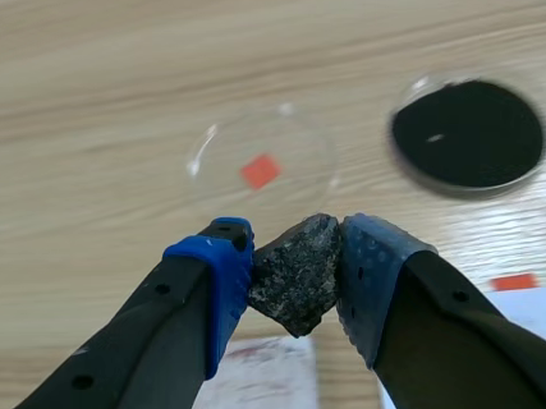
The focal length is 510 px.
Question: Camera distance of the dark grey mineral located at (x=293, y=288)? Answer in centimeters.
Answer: 13.0 centimeters

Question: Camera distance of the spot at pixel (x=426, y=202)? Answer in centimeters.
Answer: 28.0 centimeters

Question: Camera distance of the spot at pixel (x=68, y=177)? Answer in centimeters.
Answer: 33.0 centimeters

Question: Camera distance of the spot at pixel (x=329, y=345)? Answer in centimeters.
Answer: 25.0 centimeters

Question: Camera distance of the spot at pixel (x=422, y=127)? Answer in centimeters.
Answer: 30.2 centimeters

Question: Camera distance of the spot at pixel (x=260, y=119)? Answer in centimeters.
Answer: 32.6 centimeters

